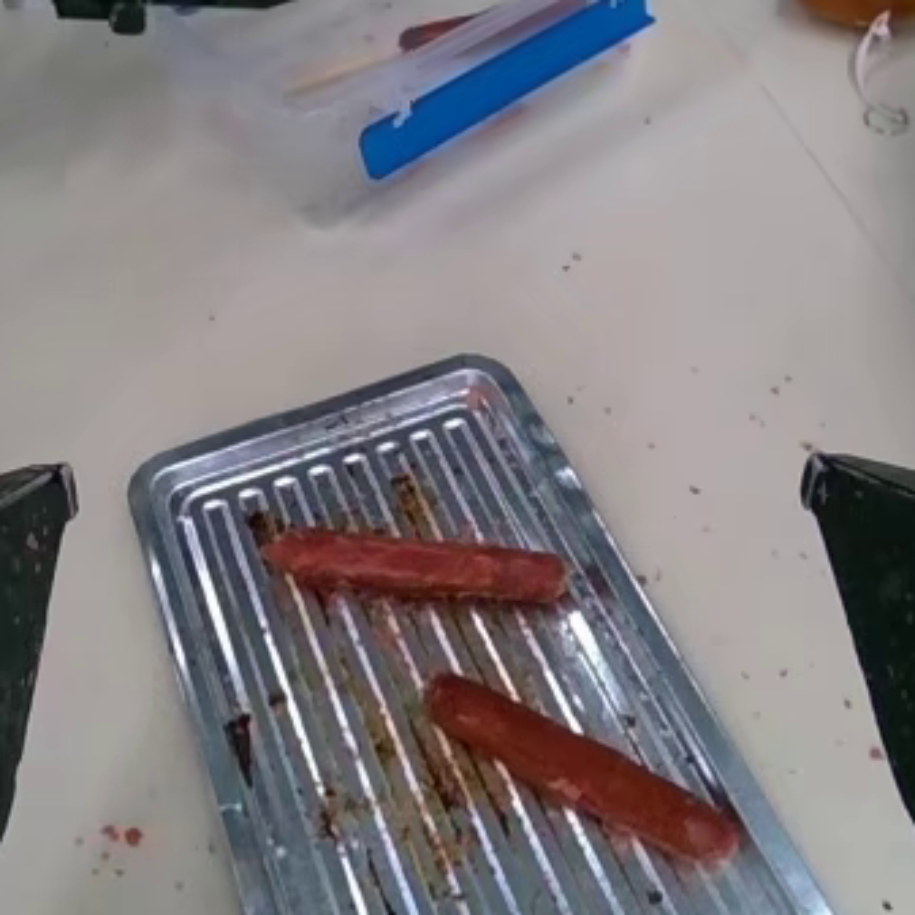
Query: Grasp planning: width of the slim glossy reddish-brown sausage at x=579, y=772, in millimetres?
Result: 17 mm
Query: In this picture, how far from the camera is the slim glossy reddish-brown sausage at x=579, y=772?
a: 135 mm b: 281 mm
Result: b
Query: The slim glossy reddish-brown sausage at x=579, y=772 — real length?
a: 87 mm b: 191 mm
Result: a
